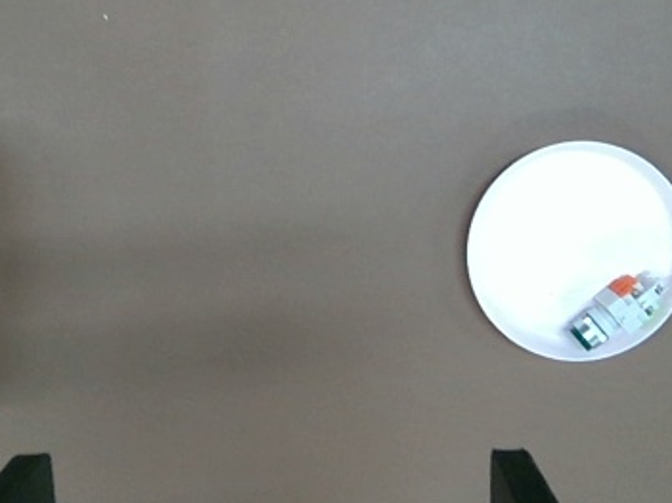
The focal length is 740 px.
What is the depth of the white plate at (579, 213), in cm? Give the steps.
Real size: about 18.3 cm
Edge pixels: (580, 142), (580, 360)
Size in pixels = 360 - 142 = 218 px
Distance from the camera = focal length * real size / size in pixels = 740 * 18.3 / 218 = 62.1 cm
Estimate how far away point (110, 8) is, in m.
0.631
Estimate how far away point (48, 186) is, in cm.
64.9
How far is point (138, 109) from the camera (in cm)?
63.8
